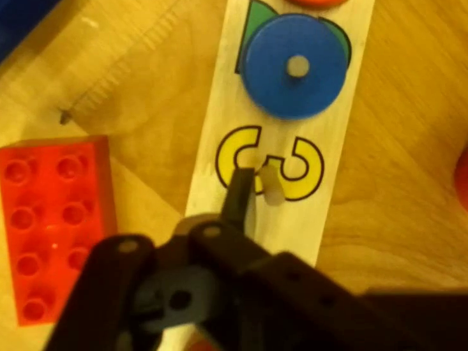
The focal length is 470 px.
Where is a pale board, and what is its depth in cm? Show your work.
Location: (306, 141)
Edges: (218, 54), (355, 84)
Apparent size = √((355 - 218)² + (84 - 54)²) = 140 px
True size ≈ 5.3 cm
Depth = focal length · true size / apparent size = 470 · 5.3 / 140 = 17.8 cm
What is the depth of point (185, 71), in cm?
17.8
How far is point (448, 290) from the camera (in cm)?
20.6
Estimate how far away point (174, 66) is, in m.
0.18
